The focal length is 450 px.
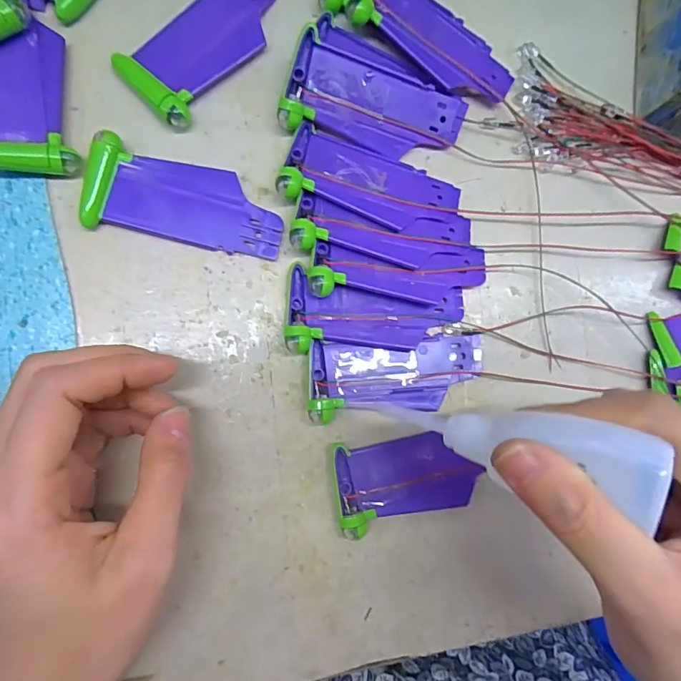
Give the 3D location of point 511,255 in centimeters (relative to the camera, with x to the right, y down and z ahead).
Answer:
(9.3, -4.6, 24.4)

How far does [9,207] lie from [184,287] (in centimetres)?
8.4

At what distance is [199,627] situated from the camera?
206mm

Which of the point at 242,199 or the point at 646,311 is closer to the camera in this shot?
the point at 242,199

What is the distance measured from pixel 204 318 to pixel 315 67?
5.16 inches

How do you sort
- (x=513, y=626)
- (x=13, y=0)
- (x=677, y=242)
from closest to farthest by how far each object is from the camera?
(x=13, y=0) < (x=513, y=626) < (x=677, y=242)

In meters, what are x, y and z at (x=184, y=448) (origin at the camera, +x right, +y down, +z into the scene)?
(-0.061, 0.042, 0.178)

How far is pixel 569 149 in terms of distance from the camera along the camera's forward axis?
0.25 metres

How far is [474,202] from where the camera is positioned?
0.796 ft

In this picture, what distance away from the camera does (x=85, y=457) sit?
0.19 m

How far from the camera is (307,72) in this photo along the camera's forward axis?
21.6 centimetres

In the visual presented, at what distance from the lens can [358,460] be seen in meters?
0.22

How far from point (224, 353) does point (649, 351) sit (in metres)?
0.23

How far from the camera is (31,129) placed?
201 millimetres

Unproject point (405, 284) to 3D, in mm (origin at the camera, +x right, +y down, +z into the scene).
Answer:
(32, -28, 223)

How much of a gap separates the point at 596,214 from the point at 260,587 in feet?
0.86

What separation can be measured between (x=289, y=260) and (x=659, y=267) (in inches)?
8.18

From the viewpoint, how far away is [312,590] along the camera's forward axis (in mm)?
216

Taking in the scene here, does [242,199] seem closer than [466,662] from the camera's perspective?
Yes

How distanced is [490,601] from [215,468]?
0.15 m

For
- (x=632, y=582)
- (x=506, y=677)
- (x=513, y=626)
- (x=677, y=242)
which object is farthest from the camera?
(x=506, y=677)

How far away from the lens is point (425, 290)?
8.82 inches

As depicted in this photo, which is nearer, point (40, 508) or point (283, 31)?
point (40, 508)
